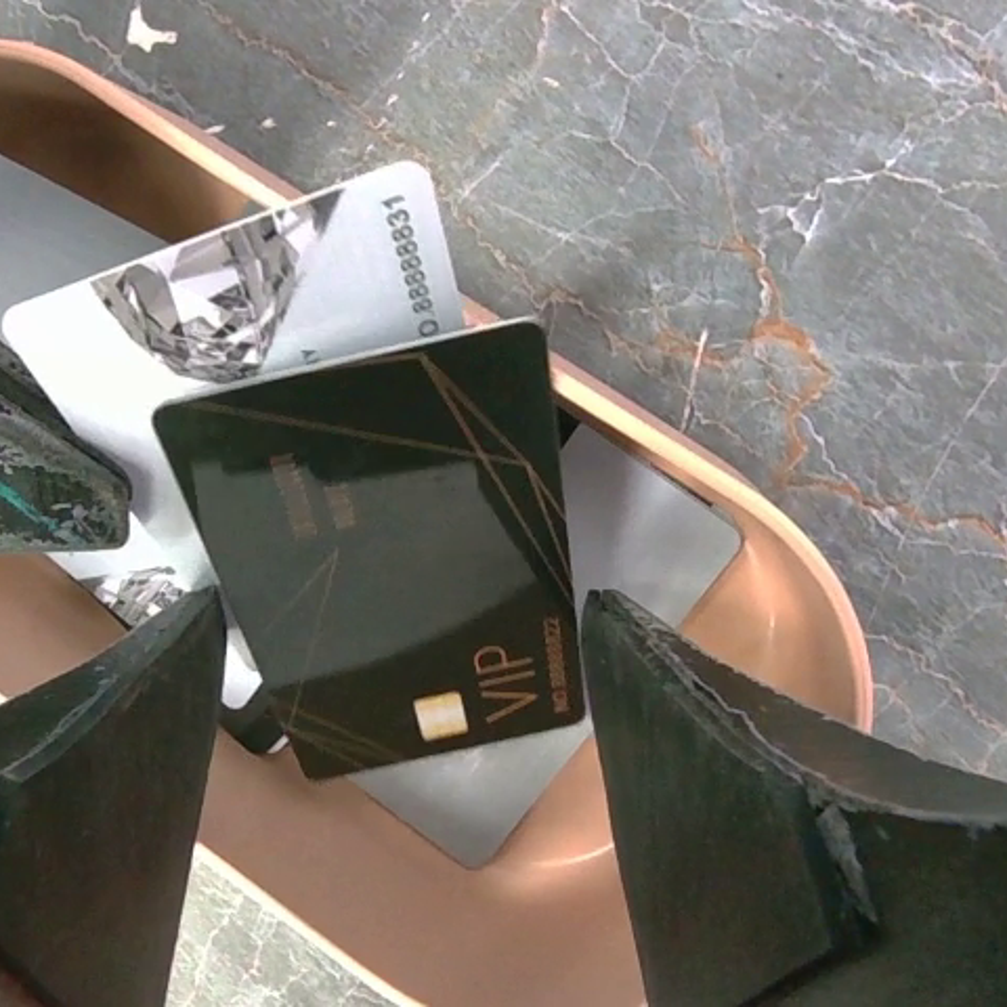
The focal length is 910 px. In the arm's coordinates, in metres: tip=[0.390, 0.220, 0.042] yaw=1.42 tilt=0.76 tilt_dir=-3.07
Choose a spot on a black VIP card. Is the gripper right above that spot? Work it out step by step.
Black VIP card: at (368, 481)
Where the gripper would land: (401, 608)
Offset right in the image ≈ 0.001 m
Offset up in the image ≈ 0.024 m
Image right, in the arm's axes = (cos(yaw), sin(yaw)) = (cos(1.42), sin(1.42)) = (0.150, 0.989)
Image up, in the arm's axes = (-sin(yaw), cos(yaw)) = (-0.989, 0.150)
Move = offset right × image right + offset up × image up = 0.001 × (0.150, 0.989) + 0.024 × (-0.989, 0.150) = (-0.024, 0.005) m
Goal = tip + move = (0.390, 0.220) + (-0.024, 0.005) = (0.366, 0.225) m
Distance to move = √((-0.024)² + 0.005²) = 0.025 m
Lined up (within 0.02 m)? 0.025 ≥ 0.02, so no
